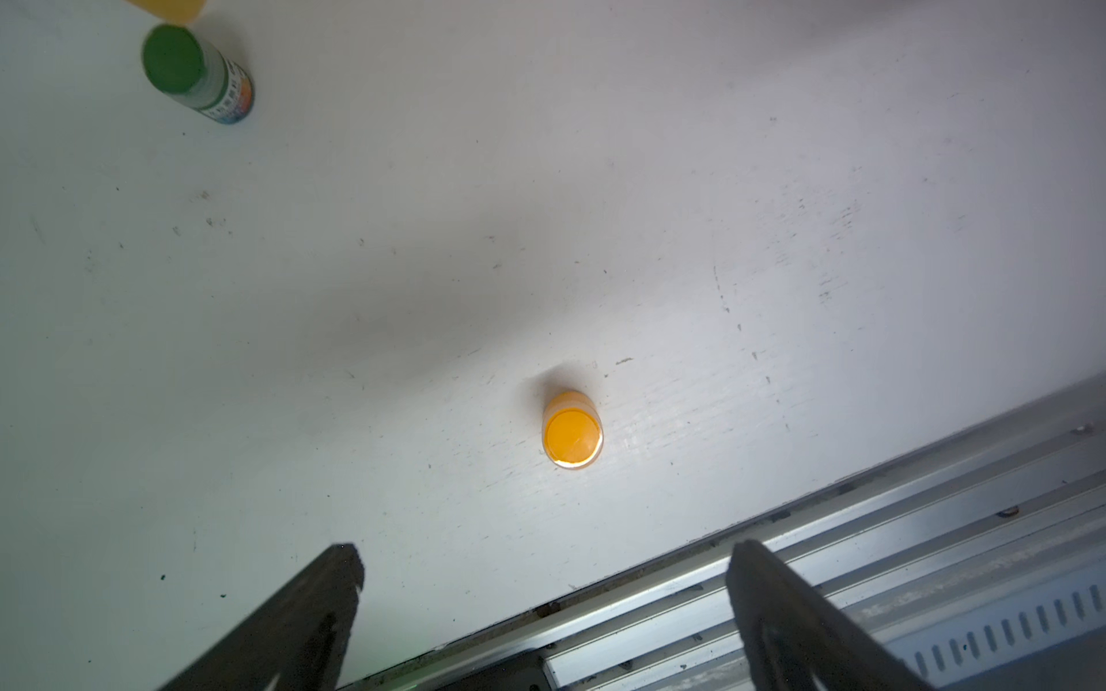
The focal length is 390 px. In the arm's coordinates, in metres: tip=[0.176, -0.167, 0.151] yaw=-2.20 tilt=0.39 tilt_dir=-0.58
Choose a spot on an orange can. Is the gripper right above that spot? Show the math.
Orange can: at (571, 430)
Spot straight below the gripper: (550, 425)
Error right in the picture ≈ 0.012 m
Error up in the picture ≈ -0.003 m
Picture right, in the arm's axes = (cos(yaw), sin(yaw)) = (cos(-2.20), sin(-2.20)) = (-0.589, -0.808)
Picture up, in the arm's axes = (-sin(yaw), cos(yaw)) = (0.808, -0.589)
Move = error right × picture right + error up × picture up = 0.012 × (-0.589, -0.808) + (-0.003) × (0.808, -0.589) = (-0.009, -0.008) m
New position = tip + move = (0.176, -0.167) + (-0.009, -0.008) = (0.167, -0.175) m
Distance to move = √((-0.009)² + (-0.008)²) = 0.012 m
Lined up (within 0.02 m)? 0.012 < 0.02, so yes
